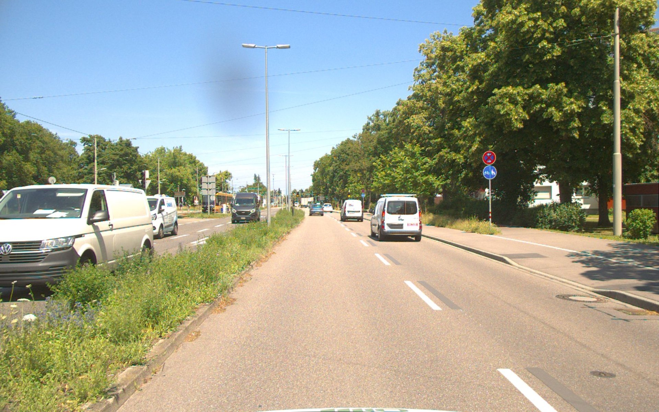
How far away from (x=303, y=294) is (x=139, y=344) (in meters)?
4.58

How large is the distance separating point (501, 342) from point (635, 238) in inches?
630

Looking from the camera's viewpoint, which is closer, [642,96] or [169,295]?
[169,295]

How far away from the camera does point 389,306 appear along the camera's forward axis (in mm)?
8231

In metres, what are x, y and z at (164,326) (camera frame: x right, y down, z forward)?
(-1.83, 1.27, 5.96)

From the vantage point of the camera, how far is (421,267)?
13.3 metres

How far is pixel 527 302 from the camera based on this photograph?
341 inches

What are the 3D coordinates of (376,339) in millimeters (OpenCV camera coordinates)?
(459, 1446, 6151)

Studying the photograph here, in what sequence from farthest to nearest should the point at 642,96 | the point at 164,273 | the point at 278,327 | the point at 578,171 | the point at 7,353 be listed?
the point at 578,171 > the point at 642,96 > the point at 164,273 > the point at 278,327 > the point at 7,353

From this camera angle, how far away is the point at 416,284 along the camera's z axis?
416 inches

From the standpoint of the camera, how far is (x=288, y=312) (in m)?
7.74

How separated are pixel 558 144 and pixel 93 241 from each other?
2669 centimetres

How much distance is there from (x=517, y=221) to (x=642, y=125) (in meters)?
9.07

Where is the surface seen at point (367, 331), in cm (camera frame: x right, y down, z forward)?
(38, 146, 661)

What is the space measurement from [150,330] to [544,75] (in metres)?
26.7

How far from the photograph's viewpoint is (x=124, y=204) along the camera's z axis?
11803mm

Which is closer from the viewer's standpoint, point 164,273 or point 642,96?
point 164,273

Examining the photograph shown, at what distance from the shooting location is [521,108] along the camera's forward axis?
32.4 meters

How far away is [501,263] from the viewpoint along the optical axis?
14.4 m

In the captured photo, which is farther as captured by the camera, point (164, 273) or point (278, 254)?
point (278, 254)

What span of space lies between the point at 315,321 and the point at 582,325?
11.1 ft

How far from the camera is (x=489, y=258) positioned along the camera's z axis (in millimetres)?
15811

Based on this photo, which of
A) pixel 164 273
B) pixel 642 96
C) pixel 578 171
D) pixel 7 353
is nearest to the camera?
pixel 7 353
